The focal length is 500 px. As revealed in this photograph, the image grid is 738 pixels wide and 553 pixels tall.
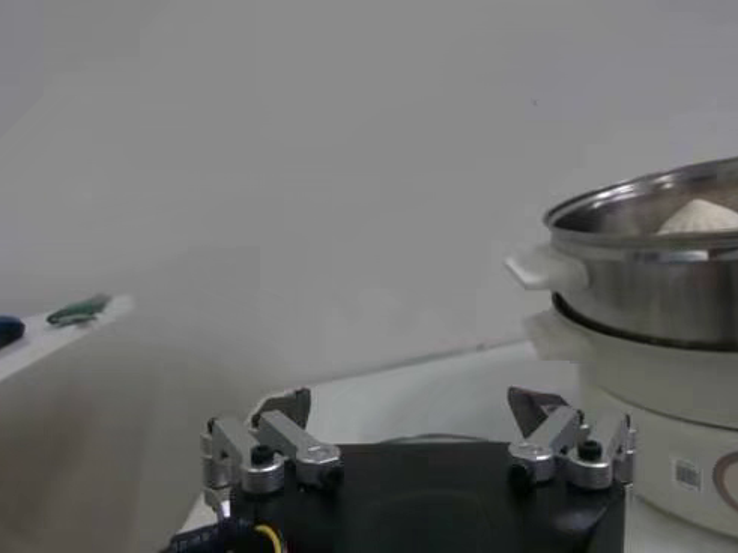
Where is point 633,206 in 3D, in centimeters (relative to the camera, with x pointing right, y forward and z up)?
(26.7, 48.8, 7.0)

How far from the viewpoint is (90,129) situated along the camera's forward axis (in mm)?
662

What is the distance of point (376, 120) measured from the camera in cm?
64.8

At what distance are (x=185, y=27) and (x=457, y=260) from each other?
463 millimetres

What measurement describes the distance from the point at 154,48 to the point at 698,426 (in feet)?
2.30

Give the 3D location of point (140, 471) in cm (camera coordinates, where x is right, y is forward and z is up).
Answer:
(-36.2, 78.7, -30.8)

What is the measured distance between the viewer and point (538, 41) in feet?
2.02

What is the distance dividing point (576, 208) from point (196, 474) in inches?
27.02

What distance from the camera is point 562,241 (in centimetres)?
36.3

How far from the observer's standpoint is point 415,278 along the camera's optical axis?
701 mm

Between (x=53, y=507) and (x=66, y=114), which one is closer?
(x=66, y=114)

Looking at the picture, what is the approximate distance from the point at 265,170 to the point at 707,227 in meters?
0.51

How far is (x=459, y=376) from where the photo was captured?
65.5cm

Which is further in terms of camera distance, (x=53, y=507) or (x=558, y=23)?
(x=53, y=507)

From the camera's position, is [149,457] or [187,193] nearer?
[187,193]

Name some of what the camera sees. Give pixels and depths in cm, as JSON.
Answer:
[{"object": "steamer", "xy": [711, 284], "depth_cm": 27.2}]

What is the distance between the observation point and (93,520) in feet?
2.66

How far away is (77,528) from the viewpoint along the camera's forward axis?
2.672 feet
